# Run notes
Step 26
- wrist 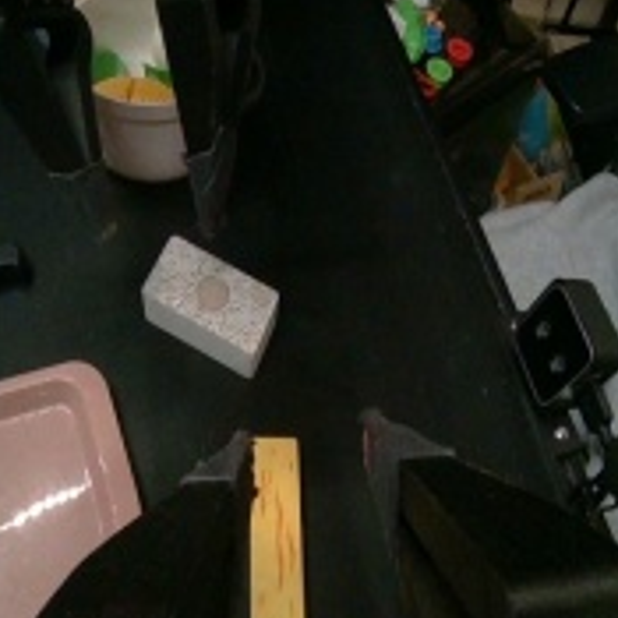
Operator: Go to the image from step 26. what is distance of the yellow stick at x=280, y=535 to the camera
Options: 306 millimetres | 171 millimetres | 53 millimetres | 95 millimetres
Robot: 306 millimetres
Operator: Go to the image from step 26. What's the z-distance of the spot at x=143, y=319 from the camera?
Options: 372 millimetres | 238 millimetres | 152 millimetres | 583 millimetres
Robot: 372 millimetres
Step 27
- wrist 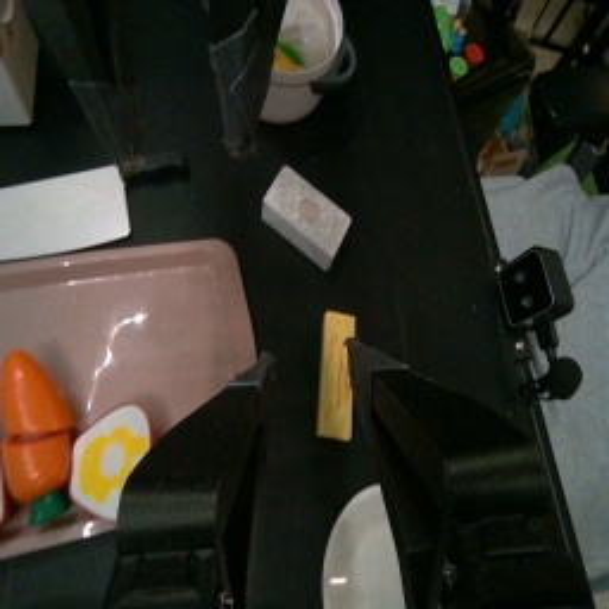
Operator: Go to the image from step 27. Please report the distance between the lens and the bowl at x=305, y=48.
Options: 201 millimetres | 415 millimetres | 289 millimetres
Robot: 415 millimetres
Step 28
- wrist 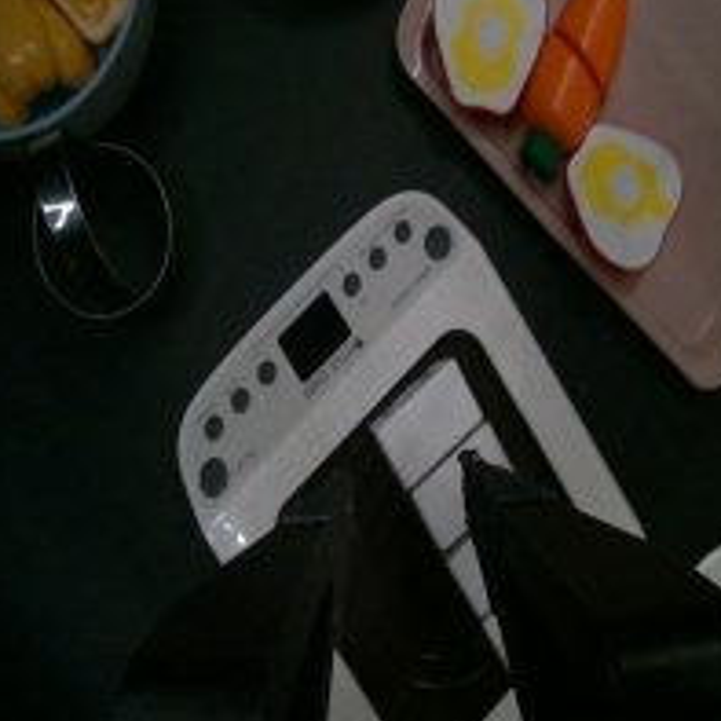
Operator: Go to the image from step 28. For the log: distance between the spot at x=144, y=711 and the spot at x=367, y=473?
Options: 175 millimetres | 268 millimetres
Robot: 175 millimetres
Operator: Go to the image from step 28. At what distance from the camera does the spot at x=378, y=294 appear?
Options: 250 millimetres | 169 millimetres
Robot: 250 millimetres
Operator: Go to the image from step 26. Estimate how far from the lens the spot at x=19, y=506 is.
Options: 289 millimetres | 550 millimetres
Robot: 289 millimetres
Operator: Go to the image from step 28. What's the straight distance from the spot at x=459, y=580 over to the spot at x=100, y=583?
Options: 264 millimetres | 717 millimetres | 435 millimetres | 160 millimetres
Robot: 160 millimetres
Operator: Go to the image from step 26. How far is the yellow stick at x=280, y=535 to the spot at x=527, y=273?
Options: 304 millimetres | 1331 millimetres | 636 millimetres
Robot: 636 millimetres
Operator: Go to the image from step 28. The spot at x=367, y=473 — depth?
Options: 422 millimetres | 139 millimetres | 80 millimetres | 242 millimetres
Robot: 242 millimetres
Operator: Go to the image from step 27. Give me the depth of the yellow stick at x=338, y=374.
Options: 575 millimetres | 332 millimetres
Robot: 332 millimetres
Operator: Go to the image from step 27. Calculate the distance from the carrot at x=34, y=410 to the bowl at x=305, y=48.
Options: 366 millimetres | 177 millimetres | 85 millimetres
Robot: 366 millimetres
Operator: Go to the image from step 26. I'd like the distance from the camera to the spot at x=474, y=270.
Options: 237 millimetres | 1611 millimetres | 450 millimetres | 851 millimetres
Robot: 450 millimetres
